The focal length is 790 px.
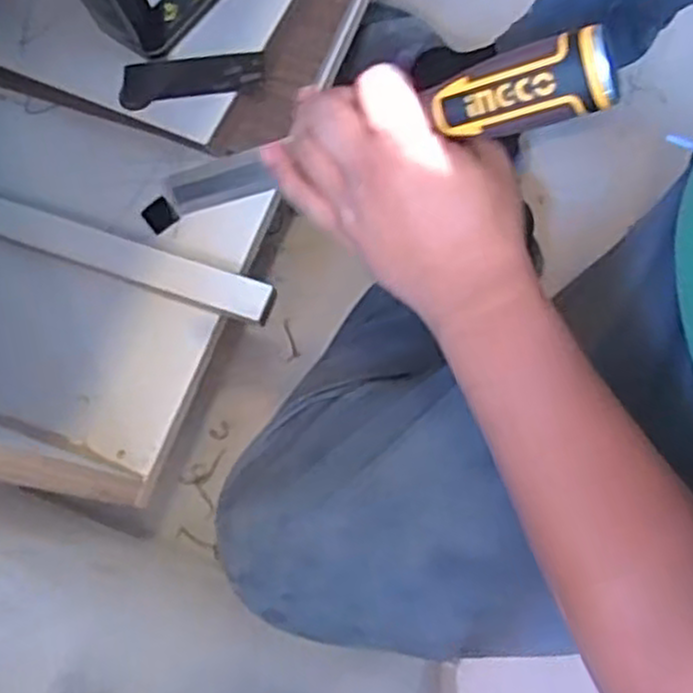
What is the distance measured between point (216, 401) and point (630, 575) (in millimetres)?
559

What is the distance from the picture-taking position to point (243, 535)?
46.7cm

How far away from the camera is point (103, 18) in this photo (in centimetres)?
72.4

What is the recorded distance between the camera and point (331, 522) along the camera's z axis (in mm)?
447

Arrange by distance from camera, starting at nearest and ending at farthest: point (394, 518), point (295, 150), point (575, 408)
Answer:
point (575, 408) → point (295, 150) → point (394, 518)

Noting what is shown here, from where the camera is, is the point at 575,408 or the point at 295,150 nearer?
the point at 575,408

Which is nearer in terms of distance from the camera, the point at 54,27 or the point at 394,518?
the point at 394,518

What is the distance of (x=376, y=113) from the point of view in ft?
1.187

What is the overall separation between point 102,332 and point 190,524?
0.701 feet

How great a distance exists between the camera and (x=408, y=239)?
369mm

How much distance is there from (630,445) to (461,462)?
4.60 inches

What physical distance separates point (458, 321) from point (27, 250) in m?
0.516

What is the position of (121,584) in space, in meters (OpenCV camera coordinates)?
(-0.211, 0.220, 0.799)

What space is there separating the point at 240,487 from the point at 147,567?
14.27 inches

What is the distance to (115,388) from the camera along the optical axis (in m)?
0.710

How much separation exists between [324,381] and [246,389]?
0.310 m

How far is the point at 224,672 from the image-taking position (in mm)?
810

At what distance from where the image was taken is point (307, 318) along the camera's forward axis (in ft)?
2.815

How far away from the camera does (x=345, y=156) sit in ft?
1.222

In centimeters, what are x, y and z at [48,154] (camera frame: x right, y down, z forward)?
(-29.1, -18.9, 77.5)

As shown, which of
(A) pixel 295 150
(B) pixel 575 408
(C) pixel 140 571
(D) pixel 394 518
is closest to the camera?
(B) pixel 575 408

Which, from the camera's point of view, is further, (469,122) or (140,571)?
(140,571)

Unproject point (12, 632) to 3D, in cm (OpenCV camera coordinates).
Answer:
(-29.5, 24.9, 76.4)
